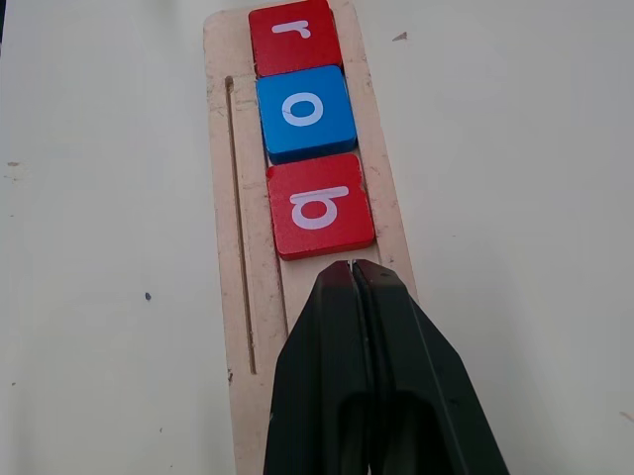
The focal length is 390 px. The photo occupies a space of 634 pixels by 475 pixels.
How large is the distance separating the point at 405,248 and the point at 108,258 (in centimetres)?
10.0

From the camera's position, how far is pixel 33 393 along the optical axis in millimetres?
123

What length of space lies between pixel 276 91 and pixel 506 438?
0.128 metres

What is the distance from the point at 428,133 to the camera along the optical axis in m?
0.143

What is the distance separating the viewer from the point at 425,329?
2.81 inches

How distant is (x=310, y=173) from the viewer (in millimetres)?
116

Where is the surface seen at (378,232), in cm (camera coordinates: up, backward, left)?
(0.2, -11.3, -1.9)

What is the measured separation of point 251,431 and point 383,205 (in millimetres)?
72

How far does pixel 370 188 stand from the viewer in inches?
4.48

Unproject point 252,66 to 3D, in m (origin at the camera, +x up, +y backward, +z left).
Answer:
(0.058, -0.130, 0.020)

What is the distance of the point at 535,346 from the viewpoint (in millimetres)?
122

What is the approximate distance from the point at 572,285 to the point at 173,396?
0.133 metres

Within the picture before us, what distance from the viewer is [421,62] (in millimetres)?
150

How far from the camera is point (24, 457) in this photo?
0.119 meters

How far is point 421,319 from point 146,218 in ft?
0.341

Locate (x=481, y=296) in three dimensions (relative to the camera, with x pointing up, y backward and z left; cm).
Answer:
(-1.9, -12.6, -5.5)

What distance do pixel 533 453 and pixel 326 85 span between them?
128 mm

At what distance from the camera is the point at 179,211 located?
0.449 ft
